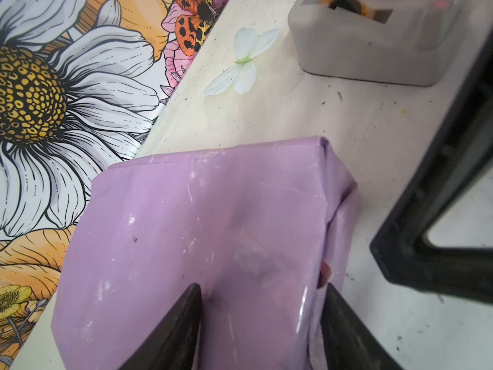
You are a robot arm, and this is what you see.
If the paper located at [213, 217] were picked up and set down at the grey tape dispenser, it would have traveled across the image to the right.
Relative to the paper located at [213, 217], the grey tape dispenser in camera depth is farther.
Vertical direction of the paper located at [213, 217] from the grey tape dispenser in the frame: down
